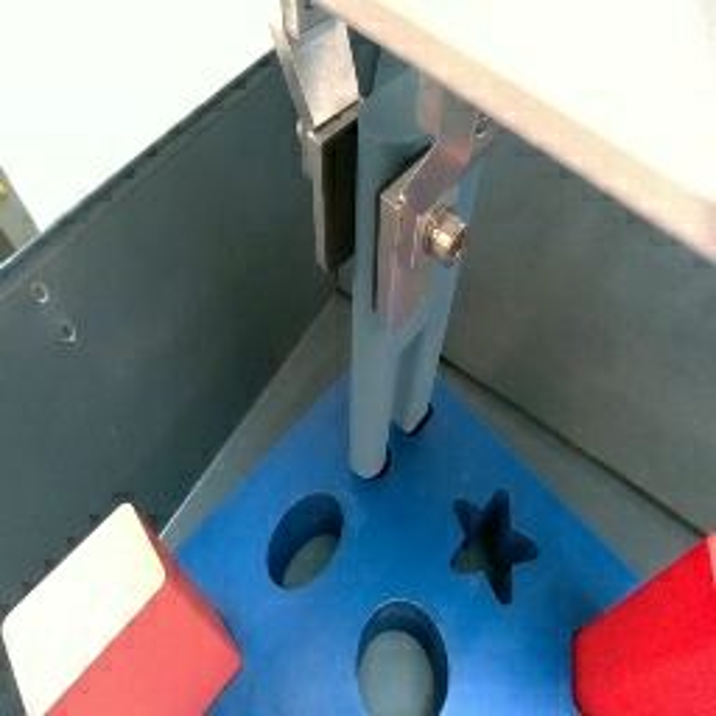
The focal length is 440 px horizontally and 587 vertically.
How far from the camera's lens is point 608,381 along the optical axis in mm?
285

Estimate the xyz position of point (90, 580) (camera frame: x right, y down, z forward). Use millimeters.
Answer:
(-74, 48, 124)

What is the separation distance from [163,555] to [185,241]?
16.0cm

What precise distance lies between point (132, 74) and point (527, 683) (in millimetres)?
338

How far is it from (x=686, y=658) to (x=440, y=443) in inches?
5.37

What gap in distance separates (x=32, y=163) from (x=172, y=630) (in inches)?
8.49

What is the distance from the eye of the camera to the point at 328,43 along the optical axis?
4.85 inches

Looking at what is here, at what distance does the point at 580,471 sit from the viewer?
29.5cm

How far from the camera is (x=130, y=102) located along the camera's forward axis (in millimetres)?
275

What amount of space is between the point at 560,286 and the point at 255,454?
0.226m

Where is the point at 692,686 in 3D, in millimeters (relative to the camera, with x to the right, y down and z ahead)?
(105, 76, 133)

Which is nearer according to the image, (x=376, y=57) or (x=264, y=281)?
(x=264, y=281)

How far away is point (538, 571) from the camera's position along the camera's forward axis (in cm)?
21.8

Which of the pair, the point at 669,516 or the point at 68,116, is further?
the point at 669,516

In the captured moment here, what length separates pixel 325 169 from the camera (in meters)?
0.132

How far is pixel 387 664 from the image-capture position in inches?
9.52

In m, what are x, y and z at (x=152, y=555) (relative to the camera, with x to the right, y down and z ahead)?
(-0.058, 0.043, 0.127)

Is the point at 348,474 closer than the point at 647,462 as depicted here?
Yes

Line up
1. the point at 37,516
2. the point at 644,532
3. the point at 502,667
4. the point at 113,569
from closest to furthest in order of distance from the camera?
the point at 113,569
the point at 502,667
the point at 37,516
the point at 644,532

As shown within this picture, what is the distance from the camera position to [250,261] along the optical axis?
0.298m

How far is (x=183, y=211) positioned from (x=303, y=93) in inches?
5.99

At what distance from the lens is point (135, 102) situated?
0.277m

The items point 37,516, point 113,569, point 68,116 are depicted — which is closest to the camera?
point 113,569
